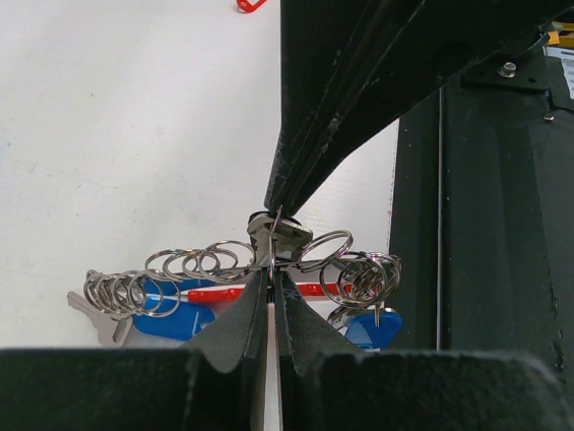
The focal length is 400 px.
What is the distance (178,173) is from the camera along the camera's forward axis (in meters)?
0.295

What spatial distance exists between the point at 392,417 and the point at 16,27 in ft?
1.629

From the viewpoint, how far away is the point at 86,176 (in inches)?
11.51

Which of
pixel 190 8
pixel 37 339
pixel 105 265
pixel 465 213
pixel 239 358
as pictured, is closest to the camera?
pixel 239 358

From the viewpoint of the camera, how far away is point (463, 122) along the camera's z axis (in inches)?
12.83

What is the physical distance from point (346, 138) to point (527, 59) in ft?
1.129

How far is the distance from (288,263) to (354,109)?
6.6 cm

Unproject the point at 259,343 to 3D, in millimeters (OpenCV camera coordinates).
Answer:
(-6, 27, 84)

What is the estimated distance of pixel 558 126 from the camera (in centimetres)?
32.1

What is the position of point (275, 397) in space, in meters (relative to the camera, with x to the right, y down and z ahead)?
(-0.006, 0.100, 0.213)

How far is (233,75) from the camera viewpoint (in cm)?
35.6

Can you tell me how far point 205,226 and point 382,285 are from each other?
15.8cm

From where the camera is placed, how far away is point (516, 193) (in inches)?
11.28

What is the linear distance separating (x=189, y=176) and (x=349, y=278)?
0.609ft

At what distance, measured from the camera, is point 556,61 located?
0.366 metres

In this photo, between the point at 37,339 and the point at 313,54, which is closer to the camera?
the point at 313,54

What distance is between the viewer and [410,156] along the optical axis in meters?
0.314

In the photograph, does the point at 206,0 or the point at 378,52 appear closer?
the point at 378,52

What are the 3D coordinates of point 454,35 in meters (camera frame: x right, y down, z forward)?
(0.031, -0.033, 0.075)

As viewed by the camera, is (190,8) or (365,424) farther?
(190,8)

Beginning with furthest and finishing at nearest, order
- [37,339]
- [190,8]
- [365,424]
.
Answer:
[190,8] → [37,339] → [365,424]

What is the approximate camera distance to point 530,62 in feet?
1.174

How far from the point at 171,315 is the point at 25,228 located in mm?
151
